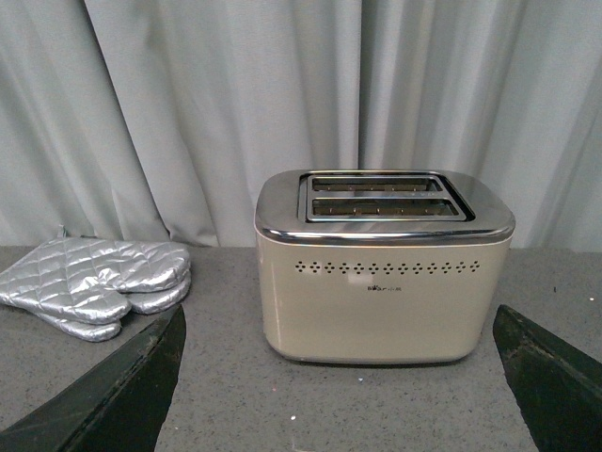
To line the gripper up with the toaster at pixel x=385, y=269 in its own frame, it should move 67 millimeters right and 132 millimeters down.
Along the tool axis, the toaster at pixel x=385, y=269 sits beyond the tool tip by 201 millimeters.
